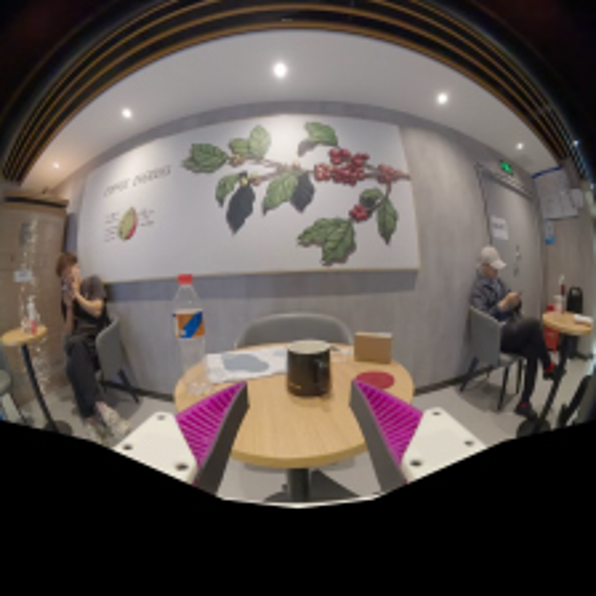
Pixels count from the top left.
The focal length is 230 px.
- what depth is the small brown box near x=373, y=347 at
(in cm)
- 59.4 centimeters
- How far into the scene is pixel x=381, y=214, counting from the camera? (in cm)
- 147.5 centimeters
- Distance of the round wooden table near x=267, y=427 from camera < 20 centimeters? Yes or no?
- No
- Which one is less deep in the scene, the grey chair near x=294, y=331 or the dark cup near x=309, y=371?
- The dark cup
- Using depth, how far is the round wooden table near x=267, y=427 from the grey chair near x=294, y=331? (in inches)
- 42.8 inches
